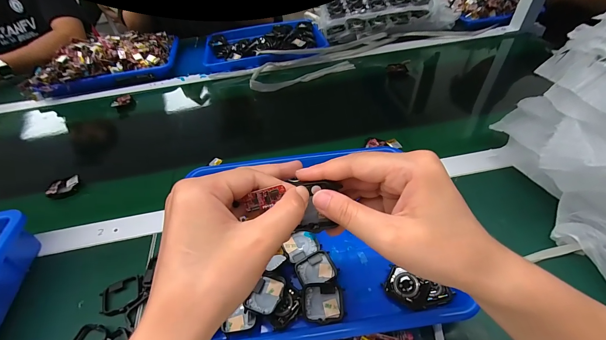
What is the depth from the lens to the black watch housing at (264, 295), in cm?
29.1
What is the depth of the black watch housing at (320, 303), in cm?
29.3
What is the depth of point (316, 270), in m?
0.31
